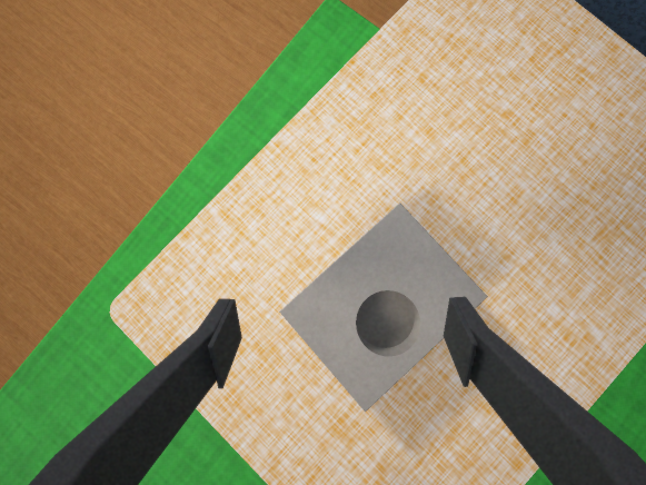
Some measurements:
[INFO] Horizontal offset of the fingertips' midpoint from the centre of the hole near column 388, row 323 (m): 0.03 m
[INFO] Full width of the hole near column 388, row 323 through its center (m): 0.04 m
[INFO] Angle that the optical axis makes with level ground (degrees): 85°
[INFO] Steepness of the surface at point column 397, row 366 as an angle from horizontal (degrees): 0°
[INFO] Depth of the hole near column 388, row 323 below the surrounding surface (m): 0.02 m
